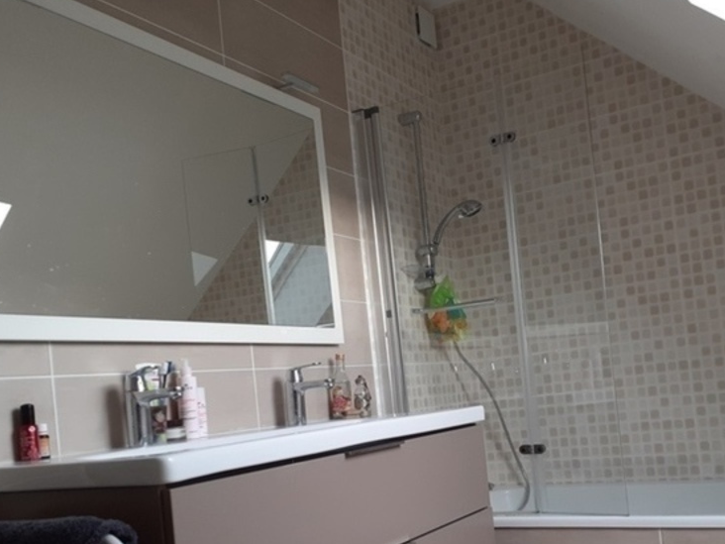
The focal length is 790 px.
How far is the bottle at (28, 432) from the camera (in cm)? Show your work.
Edge pixels: (29, 403), (29, 461)
Real span ≈ 10.9 cm
Apparent span = 461 − 403 = 58 px
Distance from the camera = focal length × real span ÷ apparent span = 790 × 10.9 ÷ 58 = 148.5 cm
